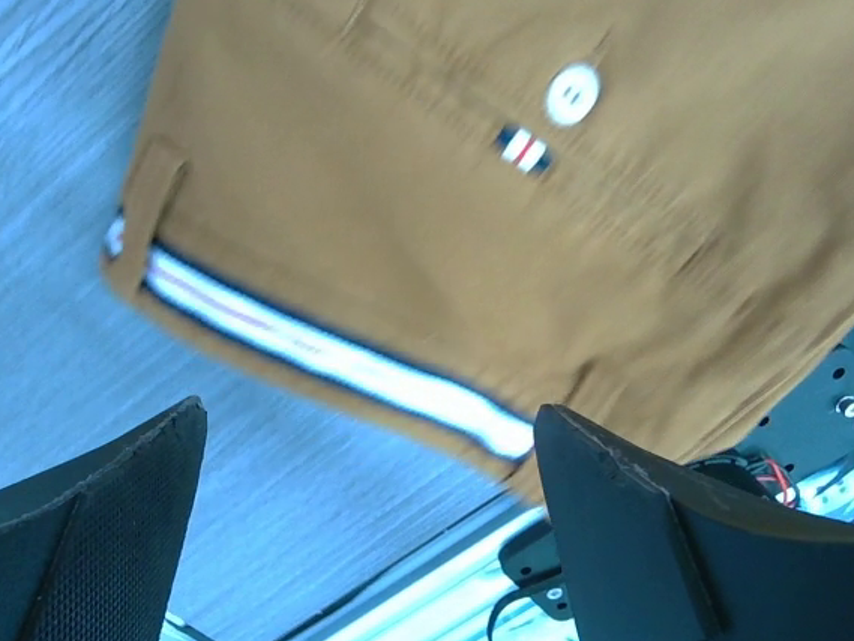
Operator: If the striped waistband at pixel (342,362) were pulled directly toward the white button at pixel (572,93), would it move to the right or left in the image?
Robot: right
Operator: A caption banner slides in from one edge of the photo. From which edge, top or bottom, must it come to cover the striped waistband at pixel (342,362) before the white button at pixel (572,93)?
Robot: bottom
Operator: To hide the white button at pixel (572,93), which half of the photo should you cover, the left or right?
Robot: right
